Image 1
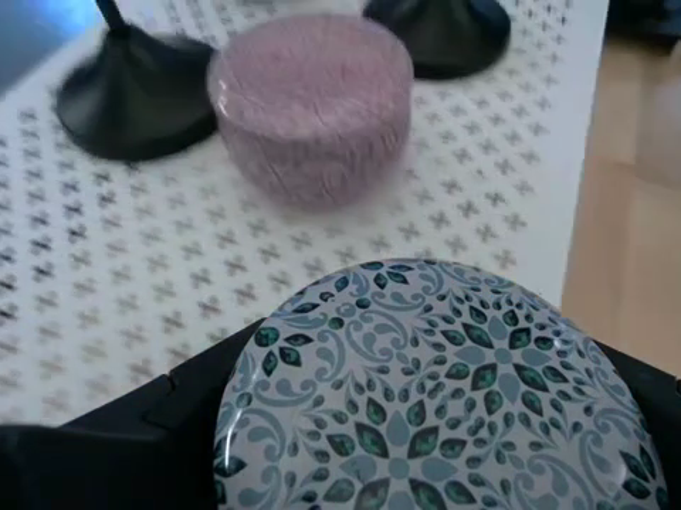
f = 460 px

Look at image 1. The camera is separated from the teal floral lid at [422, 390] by 6.5 cm.
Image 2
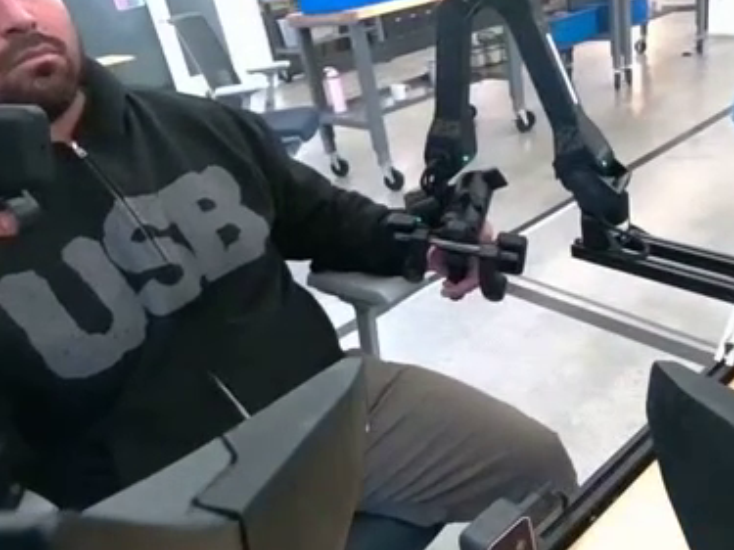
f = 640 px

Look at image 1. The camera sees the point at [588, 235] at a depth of 34.0 cm.
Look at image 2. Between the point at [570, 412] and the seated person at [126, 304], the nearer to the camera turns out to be the seated person at [126, 304].
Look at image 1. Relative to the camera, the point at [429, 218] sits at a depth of 15.7 cm.
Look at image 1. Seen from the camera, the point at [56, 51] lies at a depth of 21.6 cm.
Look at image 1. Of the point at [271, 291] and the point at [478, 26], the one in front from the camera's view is the point at [271, 291].
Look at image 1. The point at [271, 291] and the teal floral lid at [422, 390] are 8.6 cm apart.
